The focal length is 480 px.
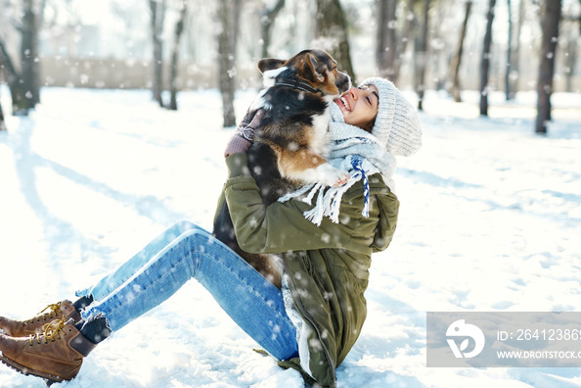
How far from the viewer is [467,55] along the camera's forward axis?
7209 centimetres

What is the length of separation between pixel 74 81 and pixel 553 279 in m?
33.0

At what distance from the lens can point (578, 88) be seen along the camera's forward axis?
1916 inches

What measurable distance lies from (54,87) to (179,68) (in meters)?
8.89

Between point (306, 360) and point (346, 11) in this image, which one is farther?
point (346, 11)

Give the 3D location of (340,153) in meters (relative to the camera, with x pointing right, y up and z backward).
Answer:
(0.25, 0.20, -2.37)

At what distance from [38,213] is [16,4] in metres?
23.0

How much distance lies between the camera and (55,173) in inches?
279

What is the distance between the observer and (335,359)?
2251 millimetres

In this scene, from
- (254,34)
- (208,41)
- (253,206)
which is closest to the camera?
(253,206)

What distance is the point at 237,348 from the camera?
9.05 ft

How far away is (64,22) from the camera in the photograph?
1833 inches

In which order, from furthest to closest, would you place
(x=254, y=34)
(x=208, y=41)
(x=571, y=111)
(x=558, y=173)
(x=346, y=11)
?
(x=208, y=41) → (x=254, y=34) → (x=346, y=11) → (x=571, y=111) → (x=558, y=173)

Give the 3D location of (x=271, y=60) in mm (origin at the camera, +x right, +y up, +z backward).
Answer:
(-109, 760, -2737)

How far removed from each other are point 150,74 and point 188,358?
110ft

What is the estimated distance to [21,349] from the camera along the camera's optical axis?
6.89 feet

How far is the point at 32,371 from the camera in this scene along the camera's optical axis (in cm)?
211

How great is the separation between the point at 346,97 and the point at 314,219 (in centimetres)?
72

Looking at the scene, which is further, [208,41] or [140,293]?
[208,41]

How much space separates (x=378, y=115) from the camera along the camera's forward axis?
236 cm

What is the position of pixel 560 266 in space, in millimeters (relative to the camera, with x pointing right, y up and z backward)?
(2267, -603, -4120)

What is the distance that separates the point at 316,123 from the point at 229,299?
977 millimetres
